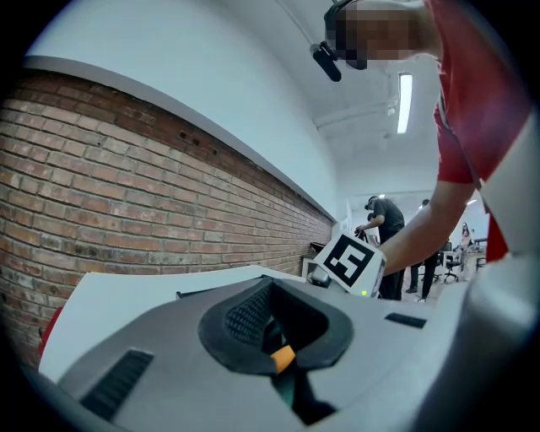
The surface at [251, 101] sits 691 mm from the camera.
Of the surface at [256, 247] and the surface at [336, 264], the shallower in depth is the surface at [336, 264].
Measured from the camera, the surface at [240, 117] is 620 mm away.
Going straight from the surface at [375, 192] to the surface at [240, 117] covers 3408 mm.
